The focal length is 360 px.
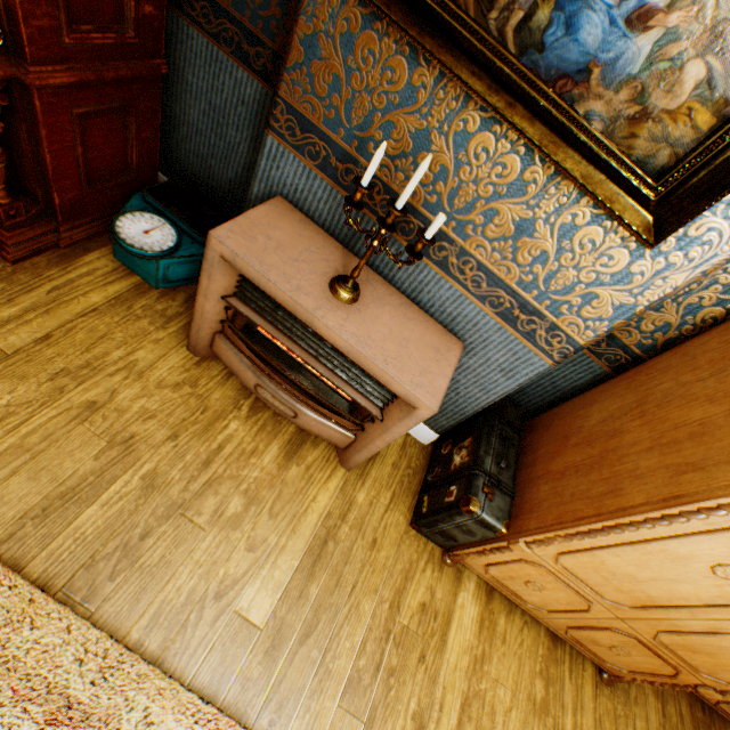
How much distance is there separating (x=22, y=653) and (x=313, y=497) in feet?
3.98

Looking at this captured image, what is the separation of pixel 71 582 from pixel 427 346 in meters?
1.76

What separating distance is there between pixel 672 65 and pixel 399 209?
85 centimetres

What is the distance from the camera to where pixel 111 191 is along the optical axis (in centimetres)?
216

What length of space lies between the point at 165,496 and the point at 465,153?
6.49ft

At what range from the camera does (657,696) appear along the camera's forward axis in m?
2.44

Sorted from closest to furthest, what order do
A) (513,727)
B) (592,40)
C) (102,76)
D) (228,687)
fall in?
(592,40), (228,687), (102,76), (513,727)

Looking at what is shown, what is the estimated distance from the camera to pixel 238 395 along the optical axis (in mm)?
2146

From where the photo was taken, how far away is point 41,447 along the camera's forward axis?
5.25 ft

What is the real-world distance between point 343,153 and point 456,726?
2.76 meters

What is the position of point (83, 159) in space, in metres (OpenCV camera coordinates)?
(-1.44, -1.06, 1.87)

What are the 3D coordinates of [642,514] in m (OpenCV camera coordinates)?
(1.03, 0.56, 1.35)

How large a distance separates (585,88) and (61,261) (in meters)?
2.59

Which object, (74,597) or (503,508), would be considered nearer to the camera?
(74,597)

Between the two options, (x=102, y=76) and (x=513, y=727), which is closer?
(x=102, y=76)

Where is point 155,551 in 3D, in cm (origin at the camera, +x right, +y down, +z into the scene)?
(-92, 82, 160)

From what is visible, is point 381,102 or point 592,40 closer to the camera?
point 592,40

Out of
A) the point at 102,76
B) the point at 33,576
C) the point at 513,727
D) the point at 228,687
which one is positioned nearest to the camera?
the point at 33,576

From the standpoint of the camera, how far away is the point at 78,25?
150 centimetres

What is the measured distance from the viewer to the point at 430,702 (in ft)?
5.90

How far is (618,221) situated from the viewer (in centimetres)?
127

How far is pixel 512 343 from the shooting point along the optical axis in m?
1.82

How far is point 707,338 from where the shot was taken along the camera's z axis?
162cm
